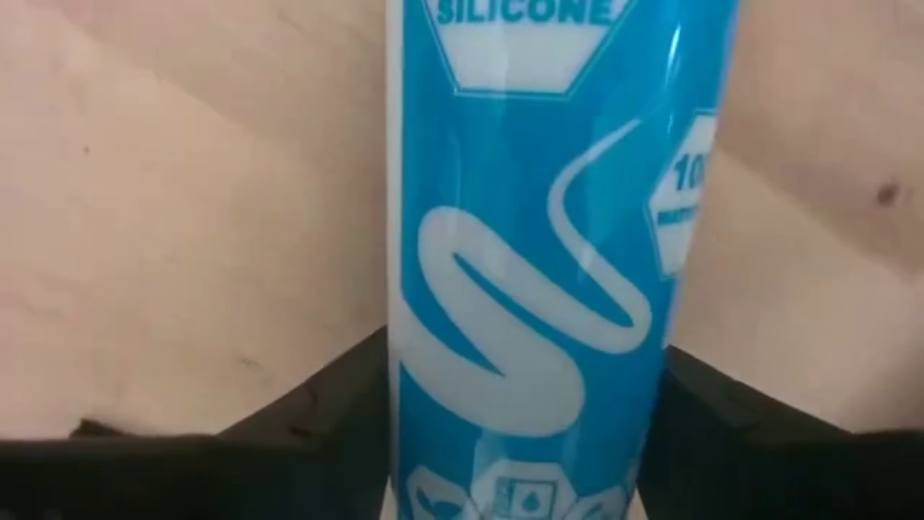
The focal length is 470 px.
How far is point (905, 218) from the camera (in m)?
0.100
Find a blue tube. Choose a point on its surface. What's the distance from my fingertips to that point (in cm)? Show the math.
Where the fingertips would meet: at (503, 342), depth ≈ 10.9 cm
Blue tube: at (556, 93), depth ≈ 5.2 cm
Ahead = object depth - fingertip depth = 5.2 - 10.9 = -5.7 cm
Right of the fingertips ≈ 0.0 cm
Down from the fingertips ≈ -3.7 cm
Distance = √(ahead² + right² + down²) = √((-5.7)² + 0.0² + (-3.7)²) = 6.8 cm
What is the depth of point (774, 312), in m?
0.106
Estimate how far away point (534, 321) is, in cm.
6.1
